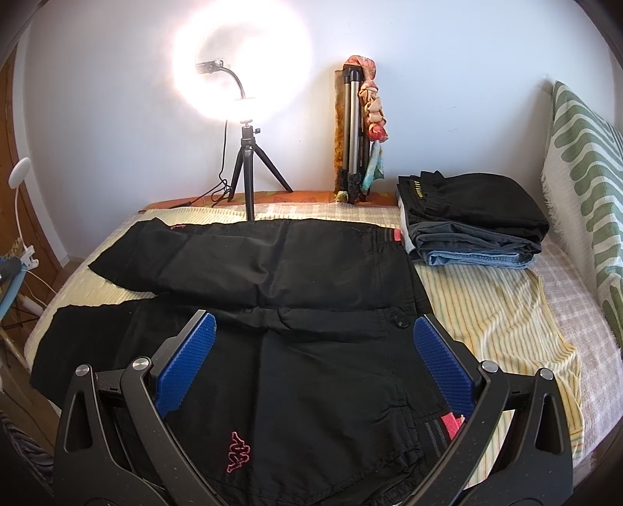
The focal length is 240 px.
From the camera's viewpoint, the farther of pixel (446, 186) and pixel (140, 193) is pixel (140, 193).
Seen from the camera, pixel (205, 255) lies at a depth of 0.333m.
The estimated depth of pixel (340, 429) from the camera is 0.163m.
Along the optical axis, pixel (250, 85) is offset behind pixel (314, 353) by 0.166m.
